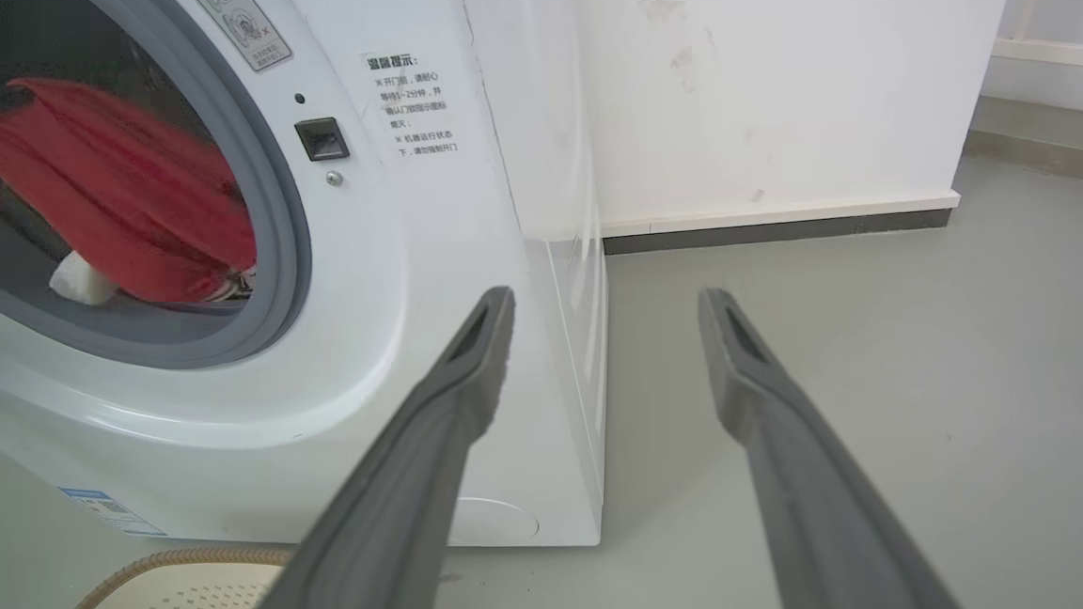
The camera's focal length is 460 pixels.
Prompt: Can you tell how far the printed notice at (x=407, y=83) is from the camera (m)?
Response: 0.216 m

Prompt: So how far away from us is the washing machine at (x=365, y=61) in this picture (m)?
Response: 0.211 m

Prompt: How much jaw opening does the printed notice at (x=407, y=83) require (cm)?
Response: 3.6 cm

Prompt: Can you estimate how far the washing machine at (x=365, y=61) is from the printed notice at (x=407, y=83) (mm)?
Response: 20 mm

